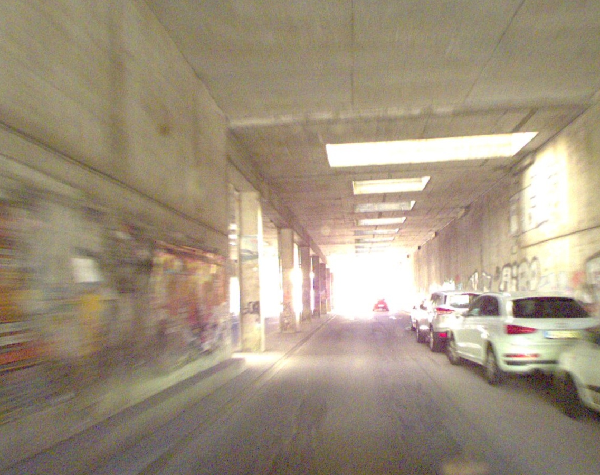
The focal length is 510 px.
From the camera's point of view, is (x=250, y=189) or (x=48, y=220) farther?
(x=250, y=189)

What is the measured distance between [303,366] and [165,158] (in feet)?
19.1

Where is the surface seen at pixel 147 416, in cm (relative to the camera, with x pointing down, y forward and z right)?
(183, 523, -156)

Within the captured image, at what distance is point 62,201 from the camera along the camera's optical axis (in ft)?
14.7

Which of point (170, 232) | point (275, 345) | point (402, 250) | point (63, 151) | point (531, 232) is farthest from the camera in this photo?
point (402, 250)

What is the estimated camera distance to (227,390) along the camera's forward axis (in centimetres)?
782

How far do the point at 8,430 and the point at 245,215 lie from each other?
33.8 ft

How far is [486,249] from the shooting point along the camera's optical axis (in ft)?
58.2

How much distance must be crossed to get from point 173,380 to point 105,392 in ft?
5.99

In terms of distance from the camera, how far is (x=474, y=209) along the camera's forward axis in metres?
19.7

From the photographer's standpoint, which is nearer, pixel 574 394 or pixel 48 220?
pixel 48 220

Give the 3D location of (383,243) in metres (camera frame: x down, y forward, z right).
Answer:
(0.45, 33.22, 5.58)

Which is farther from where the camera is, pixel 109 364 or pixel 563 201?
pixel 563 201

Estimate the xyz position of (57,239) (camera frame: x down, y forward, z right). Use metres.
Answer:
(0.03, 4.39, -1.98)

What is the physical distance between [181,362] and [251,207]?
22.8ft

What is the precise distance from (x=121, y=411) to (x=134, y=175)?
2.56 metres

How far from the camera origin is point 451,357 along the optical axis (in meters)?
10.9

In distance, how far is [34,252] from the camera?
4.06 metres

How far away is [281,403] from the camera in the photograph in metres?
7.17

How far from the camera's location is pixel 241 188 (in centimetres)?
1324

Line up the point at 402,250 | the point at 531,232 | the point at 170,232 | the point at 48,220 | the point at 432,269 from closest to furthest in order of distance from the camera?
the point at 48,220
the point at 170,232
the point at 531,232
the point at 432,269
the point at 402,250

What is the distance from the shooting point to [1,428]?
3536 mm

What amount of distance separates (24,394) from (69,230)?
4.67 ft
